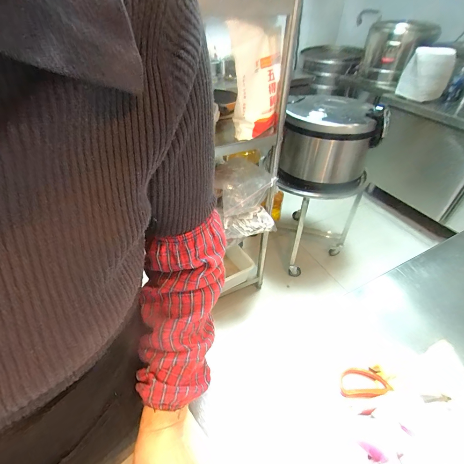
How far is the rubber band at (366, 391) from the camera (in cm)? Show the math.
Edge pixels: (340, 388), (393, 388)
Real size ≈ 8.7 cm
Size in pixels = 393 - 340 = 53 px
Focal length ≈ 260 px
Distance = focal length · real size / size in pixels = 260 · 8.7 / 53 = 42.7 cm
